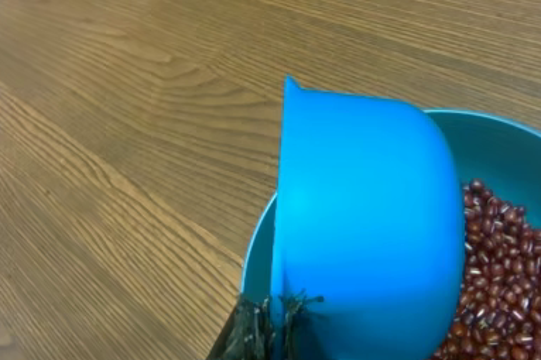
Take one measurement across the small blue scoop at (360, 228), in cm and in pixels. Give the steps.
True span ~ 4.2 cm
Opposite edges: (276, 222), (462, 236)
Apparent span = sqrt((462 - 276)**2 + (236 - 222)**2) = 187 px
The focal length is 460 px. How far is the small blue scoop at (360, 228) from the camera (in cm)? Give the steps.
Distance from the camera = focal length * true span / apparent span = 460 * 4.2 / 187 = 10.3 cm
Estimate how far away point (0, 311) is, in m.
0.394
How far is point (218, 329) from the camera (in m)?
0.318
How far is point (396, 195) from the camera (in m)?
0.099
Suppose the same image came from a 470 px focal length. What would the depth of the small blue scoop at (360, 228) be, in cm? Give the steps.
Distance from the camera = focal length * true span / apparent span = 470 * 4.2 / 187 = 10.6 cm
